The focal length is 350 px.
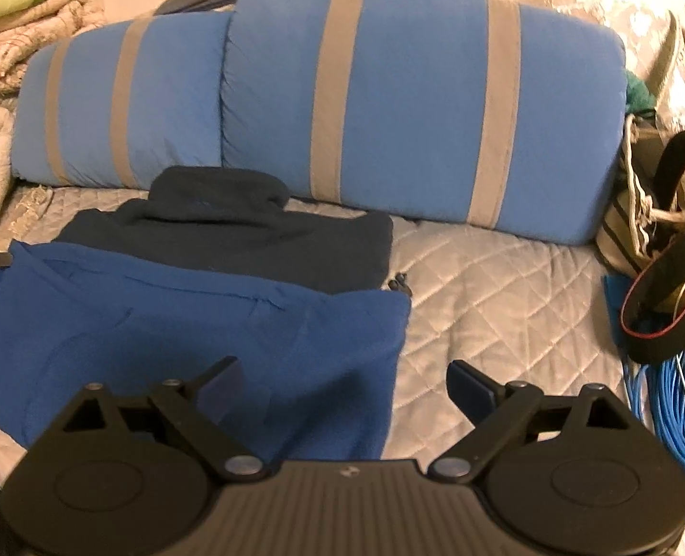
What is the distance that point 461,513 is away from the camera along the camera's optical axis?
43mm

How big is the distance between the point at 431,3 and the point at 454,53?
0.269 ft

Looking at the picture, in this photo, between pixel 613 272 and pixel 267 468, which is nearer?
pixel 267 468

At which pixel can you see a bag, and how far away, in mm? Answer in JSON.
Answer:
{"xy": [645, 207], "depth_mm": 318}

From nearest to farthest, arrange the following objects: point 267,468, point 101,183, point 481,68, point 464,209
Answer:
1. point 267,468
2. point 481,68
3. point 464,209
4. point 101,183

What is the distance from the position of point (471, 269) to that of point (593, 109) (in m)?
0.278

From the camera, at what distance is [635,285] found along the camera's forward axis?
0.308 m

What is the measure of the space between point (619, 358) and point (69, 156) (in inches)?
37.41

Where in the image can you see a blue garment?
[196,336]

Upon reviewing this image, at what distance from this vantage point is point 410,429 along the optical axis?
0.273 metres

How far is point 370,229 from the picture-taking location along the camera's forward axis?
0.390m

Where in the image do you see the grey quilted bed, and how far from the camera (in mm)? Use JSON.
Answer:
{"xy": [507, 298], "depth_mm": 366}

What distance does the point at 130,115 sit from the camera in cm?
47.9

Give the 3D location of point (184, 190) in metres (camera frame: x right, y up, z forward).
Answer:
(-0.224, 0.124, 0.456)

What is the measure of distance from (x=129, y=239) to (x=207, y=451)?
43.2 centimetres

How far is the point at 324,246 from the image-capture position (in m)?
0.380

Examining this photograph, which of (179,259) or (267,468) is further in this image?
(179,259)

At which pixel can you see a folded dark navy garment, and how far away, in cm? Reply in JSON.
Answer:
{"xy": [234, 237], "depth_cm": 41.3}

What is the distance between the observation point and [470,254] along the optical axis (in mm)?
407

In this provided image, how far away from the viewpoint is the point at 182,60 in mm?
447

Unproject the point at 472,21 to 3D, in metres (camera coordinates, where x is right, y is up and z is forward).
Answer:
(0.163, 0.324, 0.337)
